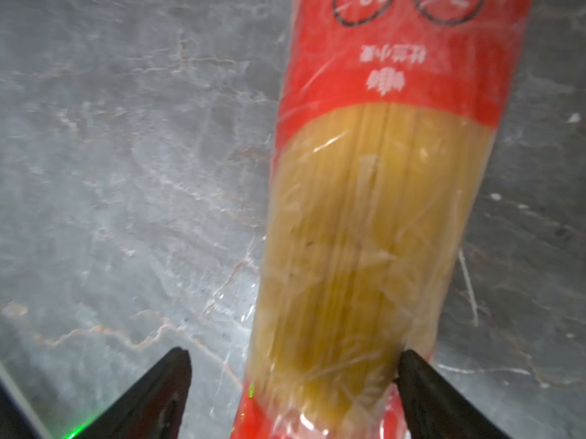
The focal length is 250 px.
Please compare the spot at [440, 229] and the spot at [246, 162] and say which is nearer to the camera.
Answer: In the depth comparison of the spot at [440, 229] and the spot at [246, 162], the closer one is the spot at [440, 229].
What's the as-the-crow-flies distance from the spot at [440, 229] to the spot at [154, 224]? A rough figure will do.
Answer: The distance of the spot at [440, 229] from the spot at [154, 224] is about 16 centimeters.
What's the camera's distance to the spot at [155, 389]? A rough figure will do.
Answer: Measured from the camera, the spot at [155, 389] is 7 centimeters away.
Between the spot at [449, 411] and the spot at [488, 400], which is nearer the lens?
Answer: When the spot at [488, 400] and the spot at [449, 411] are compared by distance to the camera, the closer is the spot at [449, 411].
Give the depth of the spot at [154, 224] relative to the camera. A rough figure will do.
Answer: The range from the camera to the spot at [154, 224] is 16 centimeters.
What's the spatial distance between the spot at [375, 378] and the spot at [246, 162]? A rough figure will do.
Answer: The spot at [375, 378] and the spot at [246, 162] are 11 centimeters apart.
Compute the depth of the spot at [375, 378] in camera coordinates. A rough figure will do.
Answer: Seen from the camera, the spot at [375, 378] lies at a depth of 9 centimeters.
